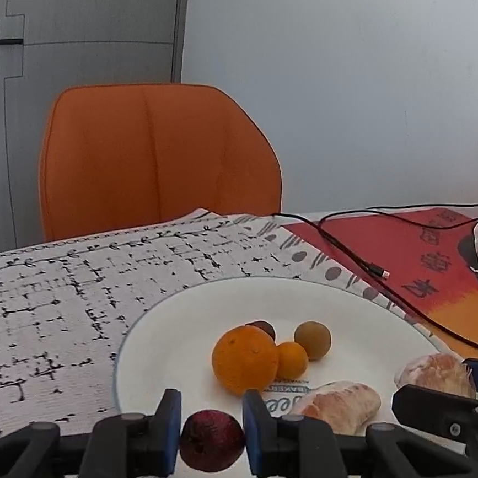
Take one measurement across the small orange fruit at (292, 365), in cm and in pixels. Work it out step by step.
True span ≈ 2.5 cm
Opposite edges: (292, 380), (293, 341)
Span in pixels = √((293 − 292)² + (380 − 341)²) = 39 px
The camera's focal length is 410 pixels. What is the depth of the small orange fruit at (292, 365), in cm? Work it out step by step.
Distance = focal length × true span ÷ span in pixels = 410 × 2.5 ÷ 39 = 26.3 cm
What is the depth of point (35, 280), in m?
0.35
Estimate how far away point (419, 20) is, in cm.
65.3
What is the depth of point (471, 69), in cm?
60.2
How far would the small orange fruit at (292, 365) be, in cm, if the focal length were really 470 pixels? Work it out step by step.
Distance = focal length × true span ÷ span in pixels = 470 × 2.5 ÷ 39 = 30.1 cm
